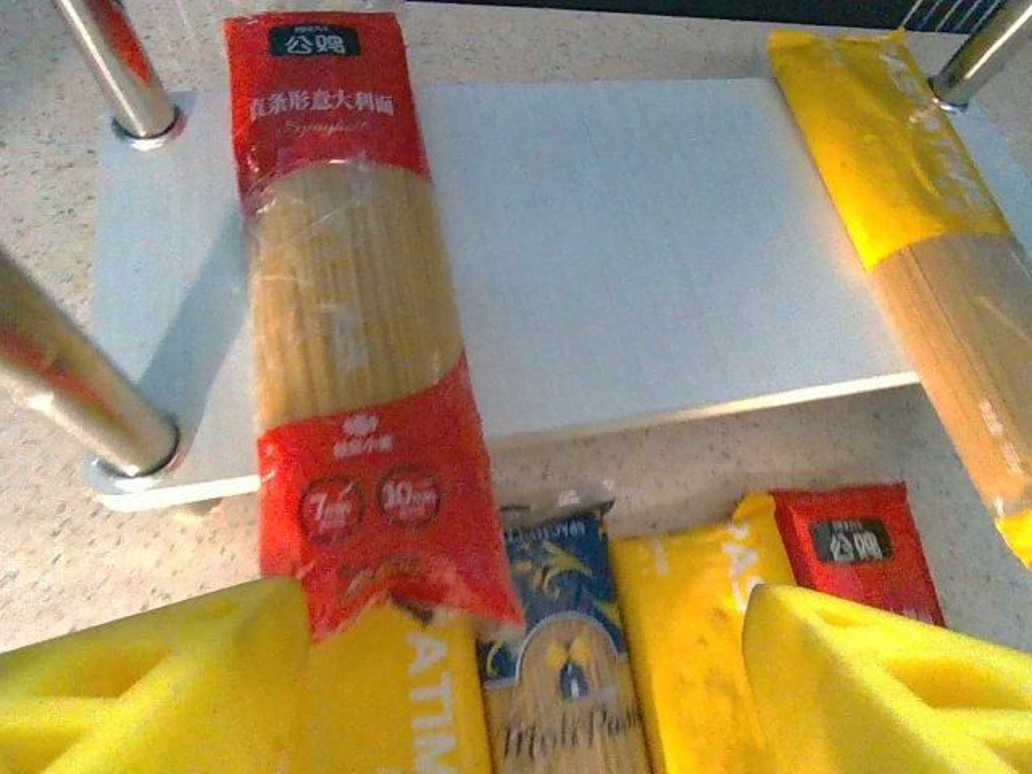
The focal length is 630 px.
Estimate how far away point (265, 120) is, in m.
0.265
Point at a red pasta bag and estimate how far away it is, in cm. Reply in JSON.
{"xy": [378, 500], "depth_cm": 20.0}
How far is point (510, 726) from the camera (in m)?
0.237
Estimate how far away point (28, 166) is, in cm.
34.4
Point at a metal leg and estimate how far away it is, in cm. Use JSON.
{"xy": [55, 371], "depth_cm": 16.2}
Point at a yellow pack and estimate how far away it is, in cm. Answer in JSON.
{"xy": [686, 584], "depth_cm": 27.4}
